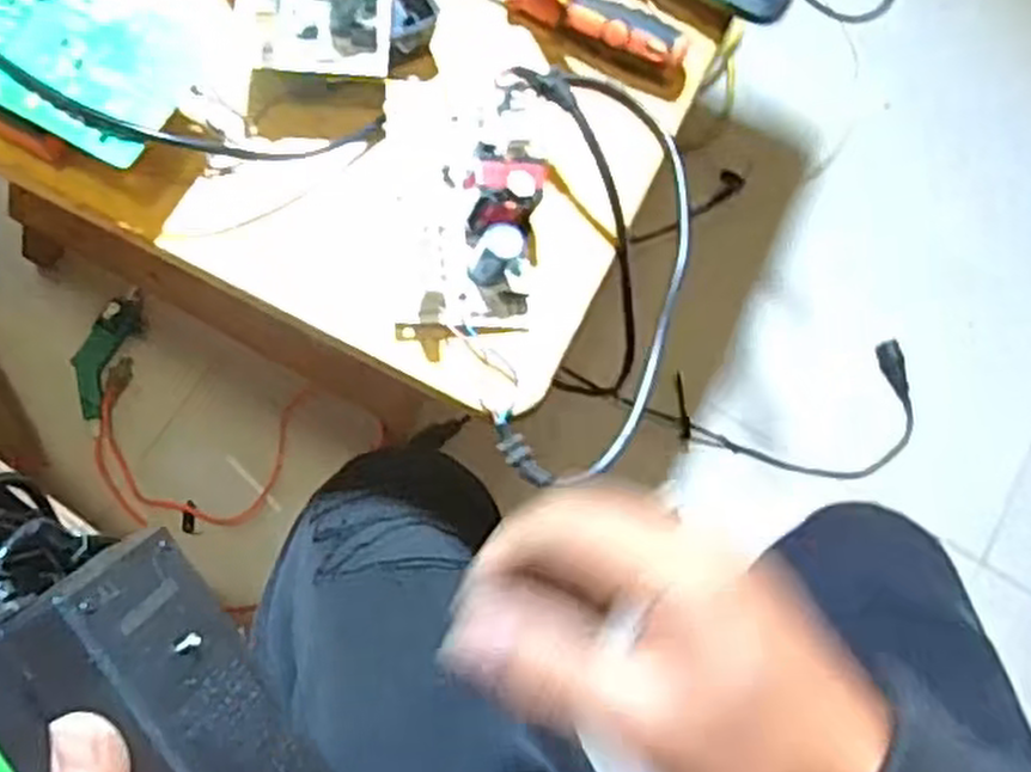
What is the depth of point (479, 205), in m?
0.417
